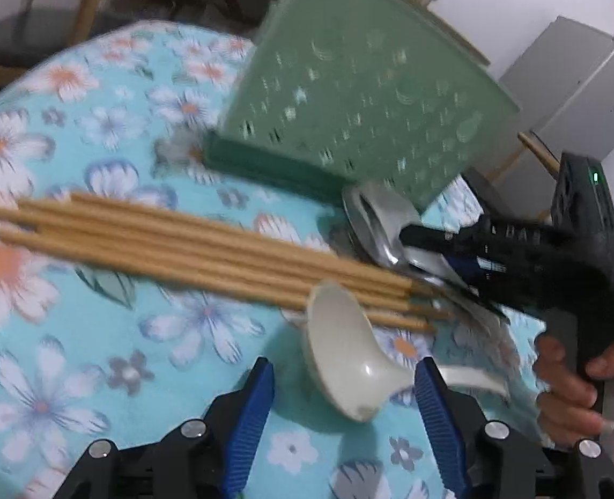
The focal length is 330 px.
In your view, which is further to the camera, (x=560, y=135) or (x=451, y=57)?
(x=560, y=135)

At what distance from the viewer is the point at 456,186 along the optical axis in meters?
0.45

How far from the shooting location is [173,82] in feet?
0.83

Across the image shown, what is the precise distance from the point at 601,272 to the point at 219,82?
1.143ft

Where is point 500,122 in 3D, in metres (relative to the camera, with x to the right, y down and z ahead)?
(0.140, -0.100, 0.205)

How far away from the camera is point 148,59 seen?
261mm

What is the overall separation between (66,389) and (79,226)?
69 millimetres

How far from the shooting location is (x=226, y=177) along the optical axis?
0.20m

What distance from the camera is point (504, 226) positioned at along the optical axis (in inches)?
6.89

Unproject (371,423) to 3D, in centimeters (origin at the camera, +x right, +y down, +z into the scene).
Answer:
(2.7, 7.5, 12.8)

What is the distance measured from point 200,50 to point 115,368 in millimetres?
375

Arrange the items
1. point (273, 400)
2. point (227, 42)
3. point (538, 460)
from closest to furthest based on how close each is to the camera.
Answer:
1. point (538, 460)
2. point (273, 400)
3. point (227, 42)

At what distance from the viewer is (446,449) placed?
7.2 centimetres

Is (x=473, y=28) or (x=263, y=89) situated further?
(x=473, y=28)

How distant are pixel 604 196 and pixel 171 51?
414 mm

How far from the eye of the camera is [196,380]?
10.9 centimetres

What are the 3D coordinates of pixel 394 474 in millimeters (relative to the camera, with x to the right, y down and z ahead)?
(36, 94, 113)

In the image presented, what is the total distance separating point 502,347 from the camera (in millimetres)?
233

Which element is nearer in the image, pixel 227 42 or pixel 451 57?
pixel 451 57

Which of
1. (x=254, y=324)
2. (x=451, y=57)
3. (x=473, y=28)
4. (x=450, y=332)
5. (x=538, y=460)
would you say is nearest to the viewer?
(x=538, y=460)

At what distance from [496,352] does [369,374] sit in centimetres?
15.1

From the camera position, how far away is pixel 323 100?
18.6cm

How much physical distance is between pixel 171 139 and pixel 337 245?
0.429 feet
